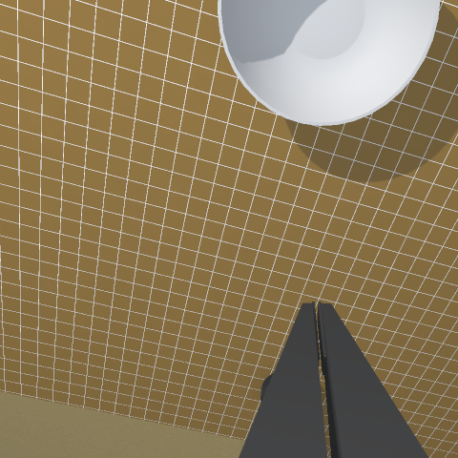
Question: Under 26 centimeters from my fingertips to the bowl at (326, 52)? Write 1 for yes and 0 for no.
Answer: 0

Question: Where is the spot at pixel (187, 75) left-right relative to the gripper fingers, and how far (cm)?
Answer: 11.1 centimeters to the left

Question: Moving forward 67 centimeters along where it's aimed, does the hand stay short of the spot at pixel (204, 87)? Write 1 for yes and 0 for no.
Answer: 0

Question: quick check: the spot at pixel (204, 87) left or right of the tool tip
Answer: left

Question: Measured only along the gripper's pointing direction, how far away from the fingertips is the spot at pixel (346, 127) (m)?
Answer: approximately 0.333 meters

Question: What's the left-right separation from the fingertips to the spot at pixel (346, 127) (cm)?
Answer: 5.2 centimeters to the right

